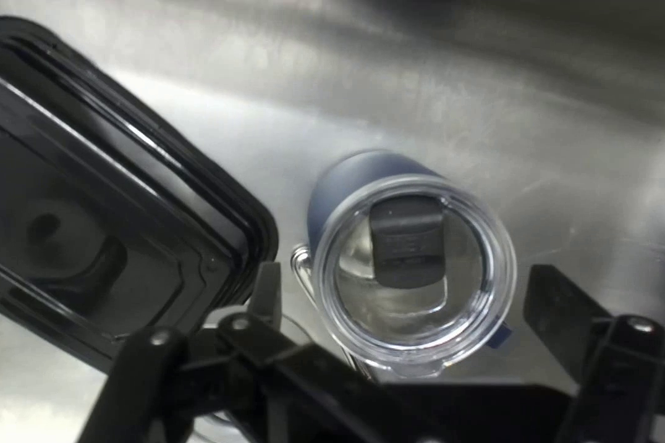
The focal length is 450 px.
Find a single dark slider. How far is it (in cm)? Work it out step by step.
Position in the image: (408, 240)
Opposite edges: (405, 195), (412, 289)
Size in the image = sqrt((412 - 405)^2 + (289 - 195)^2) = 94 px
True size ≈ 4.3 cm
Depth = focal length * true size / size in the image = 450 * 4.3 / 94 = 20.6 cm
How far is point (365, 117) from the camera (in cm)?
28.1
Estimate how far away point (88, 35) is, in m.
0.26
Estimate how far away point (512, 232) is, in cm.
30.5
